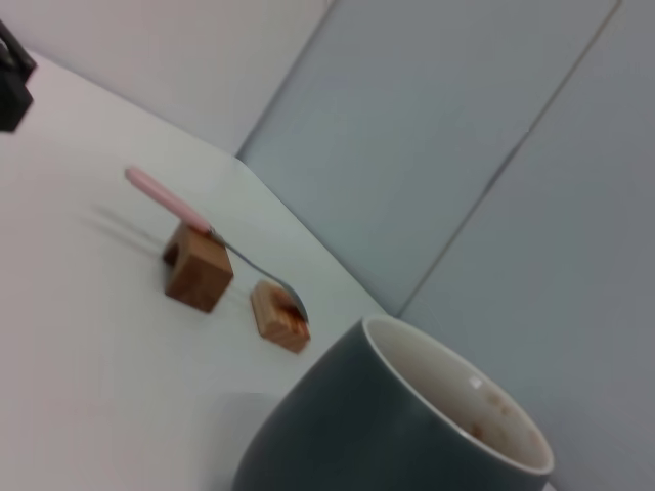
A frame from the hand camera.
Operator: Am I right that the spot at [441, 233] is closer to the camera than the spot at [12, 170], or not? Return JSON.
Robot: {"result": false}
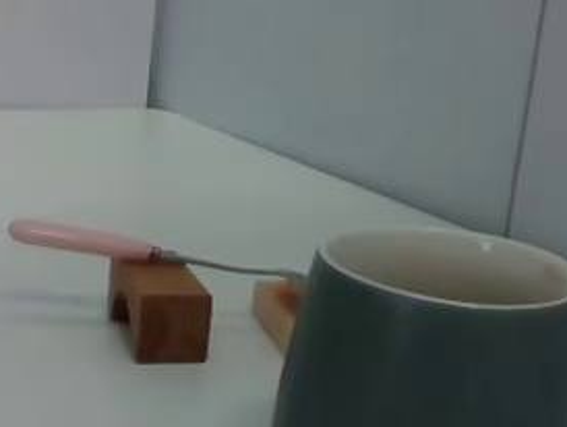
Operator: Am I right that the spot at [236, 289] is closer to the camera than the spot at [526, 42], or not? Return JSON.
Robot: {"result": true}
